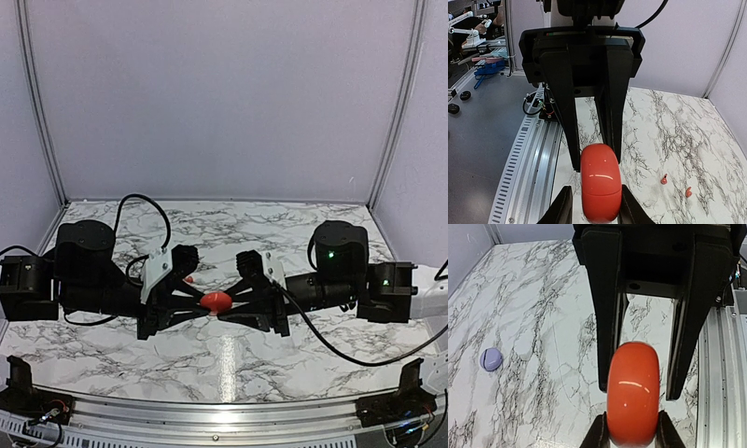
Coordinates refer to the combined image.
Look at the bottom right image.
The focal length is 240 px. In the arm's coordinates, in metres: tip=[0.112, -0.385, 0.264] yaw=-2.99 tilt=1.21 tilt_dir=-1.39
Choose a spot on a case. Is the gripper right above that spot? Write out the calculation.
Case: at (632, 394)
Going straight down, the gripper lands at: (632, 424)
Error right in the picture ≈ 0.003 m
Error up in the picture ≈ 0.006 m
Picture right, in the arm's axes = (cos(yaw), sin(yaw)) = (cos(-2.99), sin(-2.99)) = (-0.989, -0.151)
Picture up, in the arm's axes = (-sin(yaw), cos(yaw)) = (0.151, -0.989)
Move = error right * picture right + error up * picture up = 0.003 * (-0.989, -0.151) + 0.006 * (0.151, -0.989) = (-0.002, -0.006) m
New position = tip + move = (0.112, -0.385) + (-0.002, -0.006) = (0.110, -0.391) m
Distance to move = sqrt((-0.002)^2 + (-0.006)^2) = 0.006 m
Lined up (within 0.02 m)? 0.006 < 0.02, so yes
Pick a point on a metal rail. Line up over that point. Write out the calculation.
Metal rail: at (730, 409)
Going straight down, the gripper lands at: (632, 424)
Error right in the picture ≈ 0.134 m
Error up in the picture ≈ 0.078 m
Picture right, in the arm's axes = (cos(yaw), sin(yaw)) = (cos(-2.99), sin(-2.99)) = (-0.989, -0.151)
Picture up, in the arm's axes = (-sin(yaw), cos(yaw)) = (0.151, -0.989)
Move = error right * picture right + error up * picture up = 0.134 * (-0.989, -0.151) + 0.078 * (0.151, -0.989) = (-0.121, -0.097) m
New position = tip + move = (0.112, -0.385) + (-0.121, -0.097) = (-0.009, -0.482) m
Distance to move = sqrt((-0.121)^2 + (-0.097)^2) = 0.155 m
Lined up already (within 0.02 m)? 0.155 >= 0.02, so no
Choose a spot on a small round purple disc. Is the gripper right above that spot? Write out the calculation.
Small round purple disc: at (491, 358)
Going straight down, the gripper lands at: (632, 424)
Error right in the picture ≈ -0.297 m
Error up in the picture ≈ 0.177 m
Picture right, in the arm's axes = (cos(yaw), sin(yaw)) = (cos(-2.99), sin(-2.99)) = (-0.989, -0.151)
Picture up, in the arm's axes = (-sin(yaw), cos(yaw)) = (0.151, -0.989)
Move = error right * picture right + error up * picture up = -0.297 * (-0.989, -0.151) + 0.177 * (0.151, -0.989) = (0.320, -0.130) m
New position = tip + move = (0.112, -0.385) + (0.320, -0.130) = (0.432, -0.515) m
Distance to move = sqrt(0.320^2 + (-0.130)^2) = 0.345 m
Lined up (within 0.02 m)? 0.345 >= 0.02, so no
